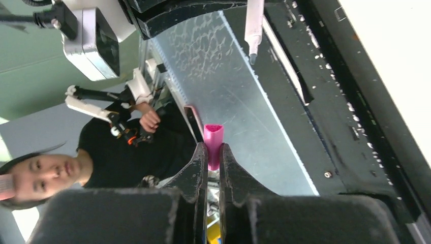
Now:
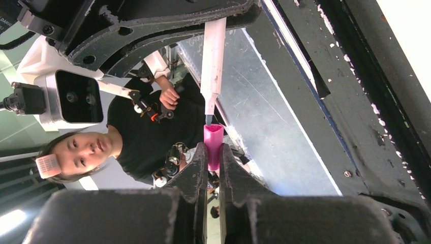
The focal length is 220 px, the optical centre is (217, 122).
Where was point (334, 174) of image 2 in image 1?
[315, 178]
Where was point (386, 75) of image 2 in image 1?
[356, 81]
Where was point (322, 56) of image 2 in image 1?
[309, 66]
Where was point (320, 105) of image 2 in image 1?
[305, 111]
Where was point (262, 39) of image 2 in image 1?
[257, 57]
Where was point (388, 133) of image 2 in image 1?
[361, 128]
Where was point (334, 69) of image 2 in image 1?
[318, 77]
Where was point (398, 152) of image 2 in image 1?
[369, 144]
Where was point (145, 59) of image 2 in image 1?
[128, 83]
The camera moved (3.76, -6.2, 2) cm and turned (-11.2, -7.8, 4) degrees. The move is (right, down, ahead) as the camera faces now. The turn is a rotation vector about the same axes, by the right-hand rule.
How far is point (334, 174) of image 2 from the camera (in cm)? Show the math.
In image 1: (315, 178)
Lens distortion: small
Without the rotation = (315, 178) rotated by (11.2, 7.8, -4) degrees = (352, 128)
Shift in y = 128 − 174 = -46 px
Pixels from centre = 128 − 122 = 6 px
Depth = (focal length × move down − pixels from centre × move ahead) ÷ shift = (220 × (-6.2) − 6 × 2) ÷ (-46) = (-1364 − 12) ÷ (-46) = -1376 ÷ (-46) = 29.9 cm
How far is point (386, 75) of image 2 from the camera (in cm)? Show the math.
In image 1: (356, 81)
Lens distortion: small
Without the rotation = (356, 81) rotated by (11.2, 7.8, -4) degrees = (408, 14)
Shift in y = 14 − 75 = -61 px
Pixels from centre = 14 − 122 = -108 px
Depth = (focal length × move down − pixels from centre × move ahead) ÷ shift = (220 × (-6.2) − (-108) × 2) ÷ (-61) = (-1364 − (-216)) ÷ (-61) = -1148 ÷ (-61) = 18.8 cm
